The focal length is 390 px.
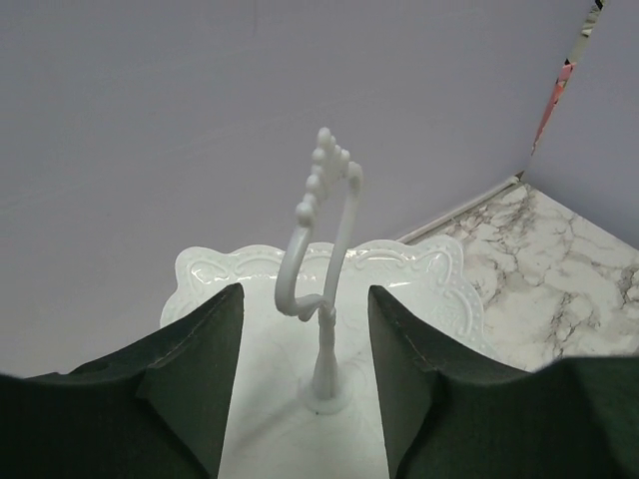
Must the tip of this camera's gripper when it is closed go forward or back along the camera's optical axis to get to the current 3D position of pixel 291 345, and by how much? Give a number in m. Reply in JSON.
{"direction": "forward", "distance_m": 0.029}

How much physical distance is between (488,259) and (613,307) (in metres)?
0.17

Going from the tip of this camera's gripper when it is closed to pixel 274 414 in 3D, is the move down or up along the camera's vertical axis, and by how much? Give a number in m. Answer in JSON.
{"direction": "down", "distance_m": 0.050}

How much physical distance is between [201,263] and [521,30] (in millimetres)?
527

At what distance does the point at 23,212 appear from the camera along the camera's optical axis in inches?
10.83

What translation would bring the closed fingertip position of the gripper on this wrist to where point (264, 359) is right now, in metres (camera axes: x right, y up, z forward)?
(-0.019, -0.032, 0.024)

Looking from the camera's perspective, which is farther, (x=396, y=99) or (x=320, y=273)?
(x=396, y=99)

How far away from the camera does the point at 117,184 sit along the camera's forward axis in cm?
30.4

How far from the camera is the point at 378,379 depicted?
0.400ft

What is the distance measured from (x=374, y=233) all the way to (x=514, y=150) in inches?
12.74

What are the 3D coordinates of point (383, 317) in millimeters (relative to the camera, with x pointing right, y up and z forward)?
(17, -21, 111)

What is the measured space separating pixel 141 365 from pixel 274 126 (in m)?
0.31

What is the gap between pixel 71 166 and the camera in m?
0.28

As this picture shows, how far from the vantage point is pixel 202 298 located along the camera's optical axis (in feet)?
0.63

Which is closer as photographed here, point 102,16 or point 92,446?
point 92,446

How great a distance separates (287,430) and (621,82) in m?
0.68

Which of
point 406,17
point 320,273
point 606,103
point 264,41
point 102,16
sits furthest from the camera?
point 606,103

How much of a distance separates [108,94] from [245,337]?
0.20 metres

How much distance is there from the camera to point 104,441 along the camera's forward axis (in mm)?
58

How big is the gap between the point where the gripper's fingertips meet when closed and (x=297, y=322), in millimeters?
41

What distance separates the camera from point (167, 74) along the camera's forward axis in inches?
11.00

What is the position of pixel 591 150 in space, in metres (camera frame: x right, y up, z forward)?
(0.440, 0.154, 0.633)

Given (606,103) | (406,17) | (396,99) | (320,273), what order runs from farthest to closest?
(606,103) → (396,99) → (406,17) → (320,273)

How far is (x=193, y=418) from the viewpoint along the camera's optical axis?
0.09 meters

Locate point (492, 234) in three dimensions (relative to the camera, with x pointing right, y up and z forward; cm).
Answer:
(26.6, 1.6, 61.0)

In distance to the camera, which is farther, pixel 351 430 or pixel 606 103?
pixel 606 103

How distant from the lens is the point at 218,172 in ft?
1.16
